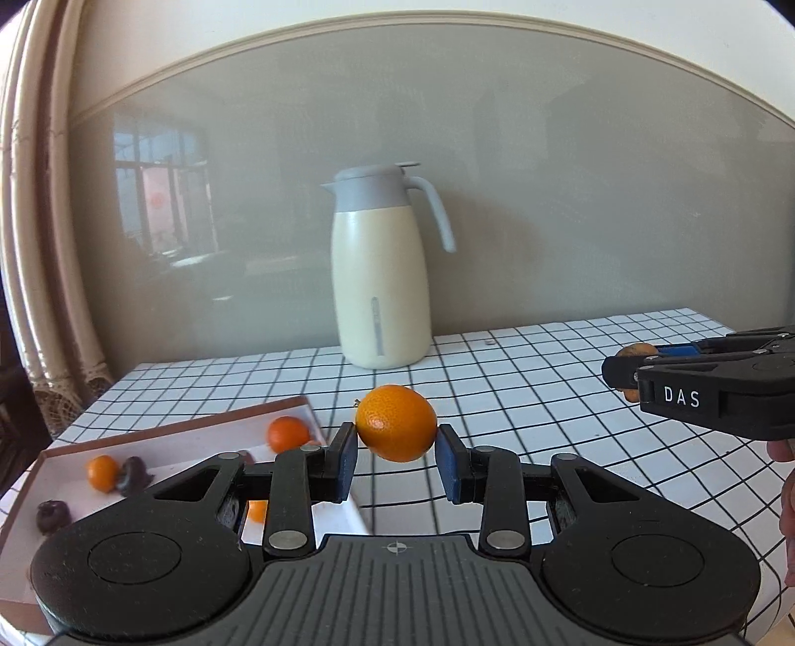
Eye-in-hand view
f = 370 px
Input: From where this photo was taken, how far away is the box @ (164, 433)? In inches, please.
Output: 12.7 inches.
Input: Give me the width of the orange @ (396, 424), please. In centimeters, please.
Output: 3.1 centimeters.
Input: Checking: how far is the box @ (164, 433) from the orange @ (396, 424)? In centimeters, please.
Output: 30.6 centimeters.
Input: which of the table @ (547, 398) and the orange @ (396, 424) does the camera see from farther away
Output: The table.
